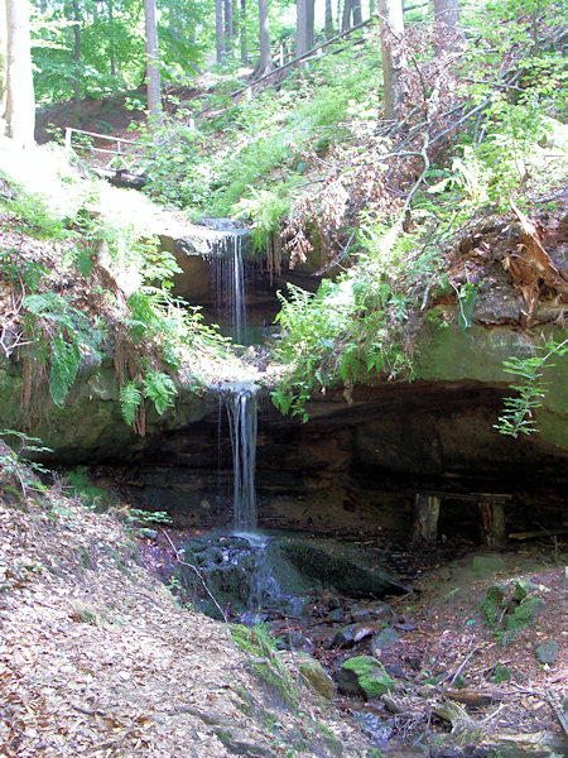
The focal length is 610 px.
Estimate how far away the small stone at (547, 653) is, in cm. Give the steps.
Opposite edges: (549, 641), (549, 666)
Actual size ≈ 23.2 cm
Size in pixels = 666 − 641 = 25 px
Depth = focal length × actual size / size in pixels = 610 × 23.2 / 25 = 566.1 cm
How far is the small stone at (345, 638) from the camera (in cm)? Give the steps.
Opposite edges: (333, 637), (354, 637)
Actual size ≈ 23.9 cm
Size in pixels = 354 − 333 = 21 px
Depth = focal length × actual size / size in pixels = 610 × 23.9 / 21 = 694.2 cm
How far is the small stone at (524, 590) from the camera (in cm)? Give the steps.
Opposite edges: (514, 591), (538, 590)
Actual size ≈ 26.1 cm
Size in pixels = √((538 − 514)² + (591 − 590)²) = 24 px
Depth = focal length × actual size / size in pixels = 610 × 26.1 / 24 = 663.4 cm
